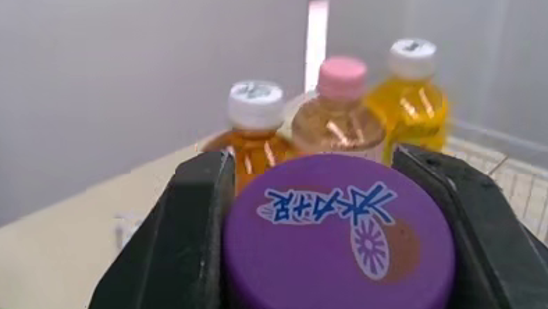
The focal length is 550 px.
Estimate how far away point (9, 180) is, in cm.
80.5
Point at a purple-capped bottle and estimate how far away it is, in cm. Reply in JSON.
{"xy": [340, 259], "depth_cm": 6.9}
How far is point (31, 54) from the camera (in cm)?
76.6
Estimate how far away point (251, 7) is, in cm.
102.0
